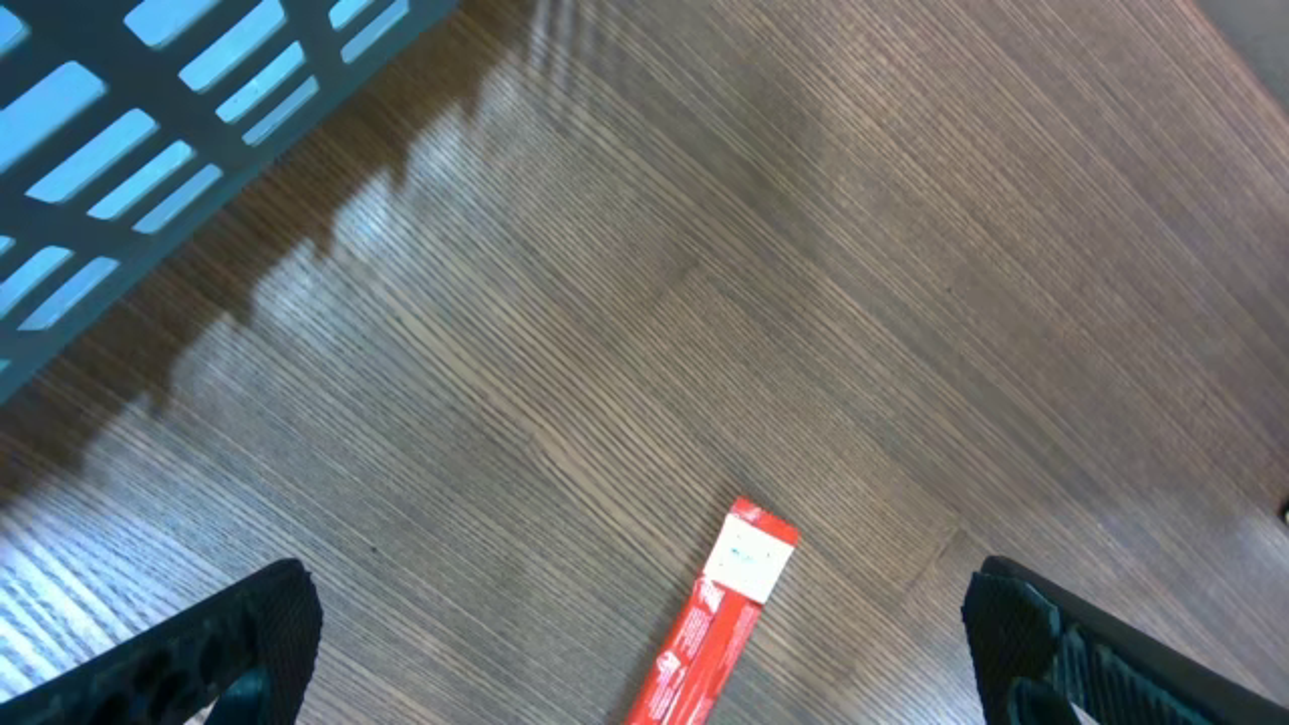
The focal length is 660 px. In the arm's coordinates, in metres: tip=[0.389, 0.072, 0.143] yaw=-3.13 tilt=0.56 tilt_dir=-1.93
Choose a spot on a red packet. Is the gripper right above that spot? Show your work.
Red packet: at (705, 643)
Where the gripper would land: (551, 477)
Gap right in the image ≈ 0.059 m
Gap up in the image ≈ -0.064 m
Image right, in the arm's axes = (cos(yaw), sin(yaw)) = (cos(-3.13), sin(-3.13)) = (-1.000, -0.012)
Image up, in the arm's axes = (-sin(yaw), cos(yaw)) = (0.012, -1.000)
Move = gap right × image right + gap up × image up = 0.059 × (-1.000, -0.012) + (-0.064) × (0.012, -1.000) = (-0.060, 0.063) m
Target = tip + move = (0.389, 0.072) + (-0.060, 0.063) = (0.329, 0.135) m
Distance to move = √((-0.060)² + 0.063²) = 0.087 m
Lined up (within 0.02 m)? 0.087 ≥ 0.02, so no
